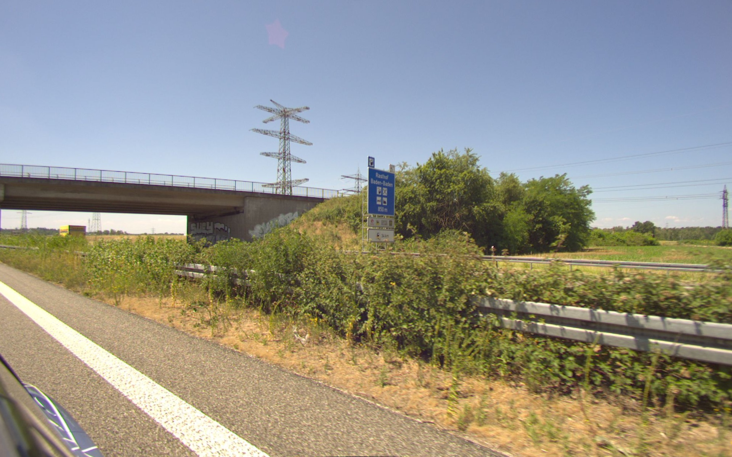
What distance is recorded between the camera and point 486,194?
50337mm

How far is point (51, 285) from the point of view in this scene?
11435 mm

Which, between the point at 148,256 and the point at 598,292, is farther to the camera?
the point at 148,256

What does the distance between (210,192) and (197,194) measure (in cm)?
144

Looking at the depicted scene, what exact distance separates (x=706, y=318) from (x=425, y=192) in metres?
40.6

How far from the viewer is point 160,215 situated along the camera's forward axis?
54.3m

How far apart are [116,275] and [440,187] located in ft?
127

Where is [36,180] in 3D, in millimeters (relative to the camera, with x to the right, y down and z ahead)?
(-32621, -4577, 38299)

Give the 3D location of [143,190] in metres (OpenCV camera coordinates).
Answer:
(-23.71, -3.84, 41.60)

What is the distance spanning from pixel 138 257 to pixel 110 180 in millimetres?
37177

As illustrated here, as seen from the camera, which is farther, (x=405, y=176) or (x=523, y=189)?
(x=523, y=189)

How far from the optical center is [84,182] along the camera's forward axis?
3965cm

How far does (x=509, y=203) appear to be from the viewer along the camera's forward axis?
163 feet

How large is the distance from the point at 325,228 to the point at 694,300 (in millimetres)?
42847

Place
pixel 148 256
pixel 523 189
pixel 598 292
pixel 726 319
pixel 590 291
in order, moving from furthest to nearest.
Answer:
pixel 523 189
pixel 148 256
pixel 590 291
pixel 598 292
pixel 726 319

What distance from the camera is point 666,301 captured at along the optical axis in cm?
310

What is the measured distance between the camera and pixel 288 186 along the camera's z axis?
1905 inches

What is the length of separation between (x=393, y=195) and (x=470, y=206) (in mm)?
16199

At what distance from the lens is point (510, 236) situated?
151ft

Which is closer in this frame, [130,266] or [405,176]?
[130,266]

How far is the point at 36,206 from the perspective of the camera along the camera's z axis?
45732mm

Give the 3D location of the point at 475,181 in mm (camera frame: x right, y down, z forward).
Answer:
(14004, -5389, 45989)

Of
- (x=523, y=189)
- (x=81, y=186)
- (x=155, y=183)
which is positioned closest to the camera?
(x=81, y=186)
